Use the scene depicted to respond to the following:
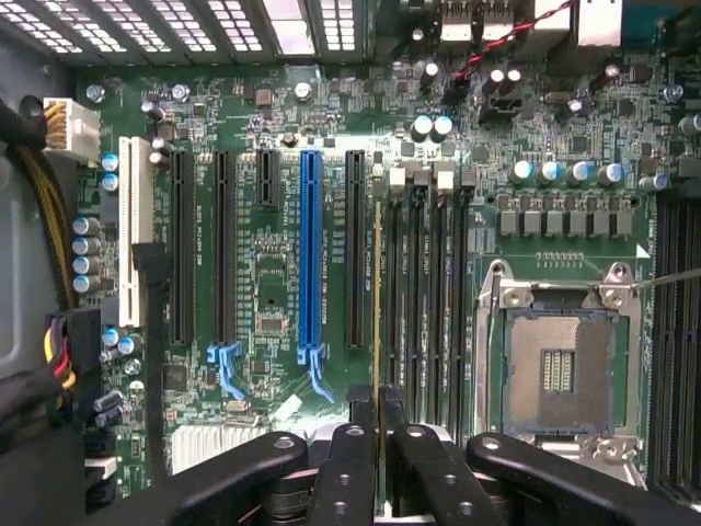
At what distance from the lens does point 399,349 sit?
201mm

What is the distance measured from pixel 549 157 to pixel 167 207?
18.2cm

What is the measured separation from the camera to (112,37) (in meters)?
0.18

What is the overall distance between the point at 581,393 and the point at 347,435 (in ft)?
0.47

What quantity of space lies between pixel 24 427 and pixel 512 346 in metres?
0.21

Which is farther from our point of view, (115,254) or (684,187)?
(115,254)

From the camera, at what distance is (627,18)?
186mm

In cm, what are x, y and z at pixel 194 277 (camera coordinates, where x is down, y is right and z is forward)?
(0.4, -7.4, 20.6)

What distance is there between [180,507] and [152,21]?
171 millimetres

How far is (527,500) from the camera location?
9.3cm

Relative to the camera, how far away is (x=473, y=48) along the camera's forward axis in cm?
18.9

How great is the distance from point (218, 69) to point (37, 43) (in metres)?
0.07

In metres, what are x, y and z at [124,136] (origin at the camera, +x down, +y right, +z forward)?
(-0.063, -0.108, 0.205)

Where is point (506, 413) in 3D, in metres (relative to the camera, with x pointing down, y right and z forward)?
(0.068, 0.074, 0.201)

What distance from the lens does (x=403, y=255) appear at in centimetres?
20.1

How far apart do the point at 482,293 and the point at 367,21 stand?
0.412 ft

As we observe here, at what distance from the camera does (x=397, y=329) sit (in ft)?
0.66

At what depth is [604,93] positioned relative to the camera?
0.649 feet

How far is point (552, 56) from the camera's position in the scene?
19.0 centimetres
